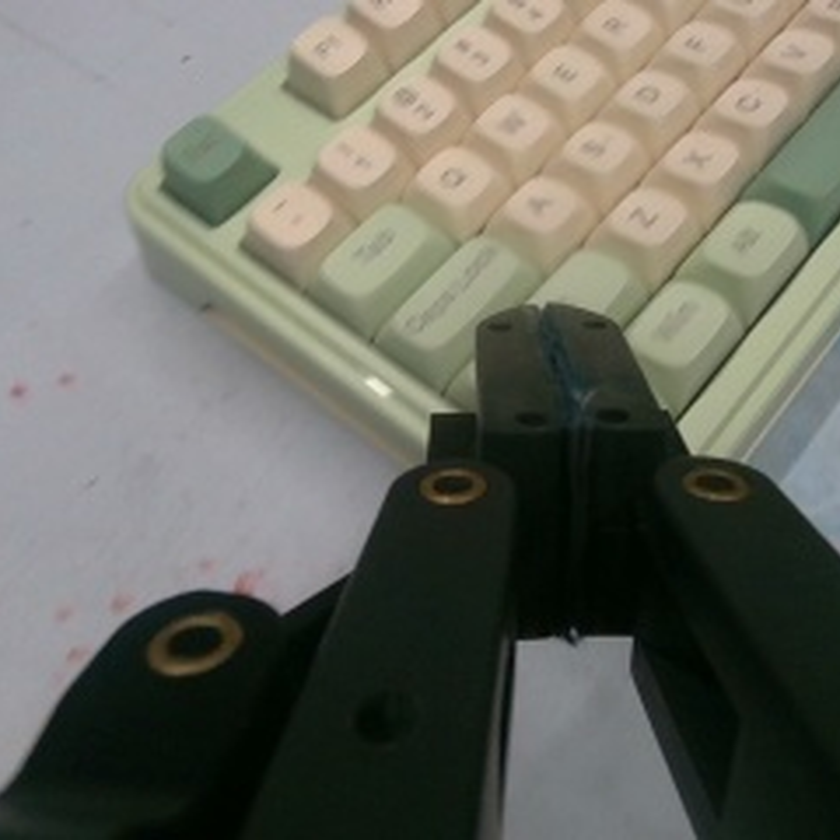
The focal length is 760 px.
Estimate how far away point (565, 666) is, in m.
0.142
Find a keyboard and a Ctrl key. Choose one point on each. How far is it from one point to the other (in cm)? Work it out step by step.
Keyboard: at (673, 166), depth ≈ 15.4 cm
Ctrl key: at (215, 166), depth ≈ 15.9 cm
Difference in the image plane ≈ 9.5 cm
Depth difference = 15.9 − 15.4 = 0.5 cm
Distance = √(difference in the image plane² + depth difference²) = √(9.5² + 0.5²) = 9.5 cm
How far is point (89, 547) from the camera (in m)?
0.163
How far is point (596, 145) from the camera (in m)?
0.158
